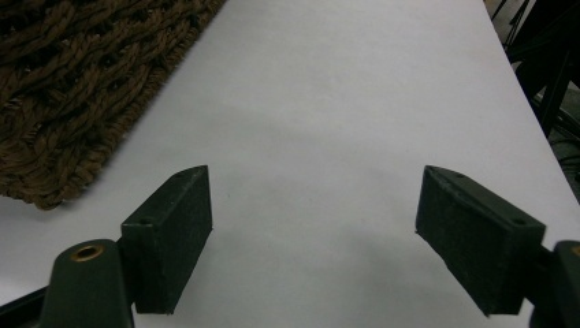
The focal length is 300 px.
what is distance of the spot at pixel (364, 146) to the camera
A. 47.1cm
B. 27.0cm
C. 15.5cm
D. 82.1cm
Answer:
C
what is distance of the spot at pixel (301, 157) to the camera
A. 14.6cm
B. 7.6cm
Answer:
A
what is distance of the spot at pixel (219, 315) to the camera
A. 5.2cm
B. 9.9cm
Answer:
B
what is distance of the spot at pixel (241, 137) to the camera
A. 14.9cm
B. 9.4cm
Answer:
A
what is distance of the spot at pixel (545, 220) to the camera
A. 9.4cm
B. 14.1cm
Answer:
B
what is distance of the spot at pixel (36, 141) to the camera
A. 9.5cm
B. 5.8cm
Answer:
A
